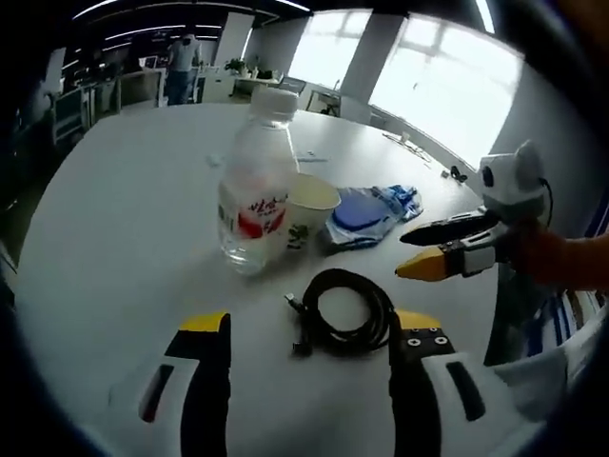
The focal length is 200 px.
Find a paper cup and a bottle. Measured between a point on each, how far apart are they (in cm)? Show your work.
Paper cup: pixel (314, 199), depth ≈ 23.7 cm
Bottle: pixel (261, 170), depth ≈ 12.6 cm
Offset in the image plane ≈ 3.8 cm
Depth offset = 23.7 - 12.6 = 11.1 cm
Distance = √(offset in the image plane² + depth offset²) = √(3.8² + 11.1²) = 11.7 cm
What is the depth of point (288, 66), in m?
3.42
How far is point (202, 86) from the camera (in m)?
1.95
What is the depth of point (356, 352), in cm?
17.2
